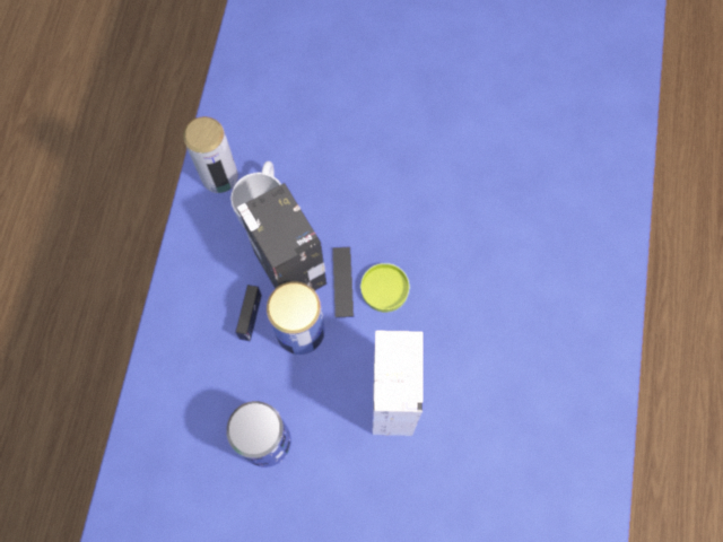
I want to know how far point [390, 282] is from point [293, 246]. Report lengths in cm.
20.4 cm.
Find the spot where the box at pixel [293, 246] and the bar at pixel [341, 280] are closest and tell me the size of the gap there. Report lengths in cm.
0.9 cm.
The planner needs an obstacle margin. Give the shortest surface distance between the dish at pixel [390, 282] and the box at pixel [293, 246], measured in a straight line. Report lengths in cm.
4.7 cm.
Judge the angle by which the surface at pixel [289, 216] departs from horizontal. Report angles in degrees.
0°.
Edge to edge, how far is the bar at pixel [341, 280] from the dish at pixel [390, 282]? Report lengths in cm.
1.2 cm.
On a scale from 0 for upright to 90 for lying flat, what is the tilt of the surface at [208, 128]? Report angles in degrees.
90°.
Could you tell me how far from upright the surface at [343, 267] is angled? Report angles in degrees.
90°.
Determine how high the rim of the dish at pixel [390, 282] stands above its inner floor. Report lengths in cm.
1.5 cm.
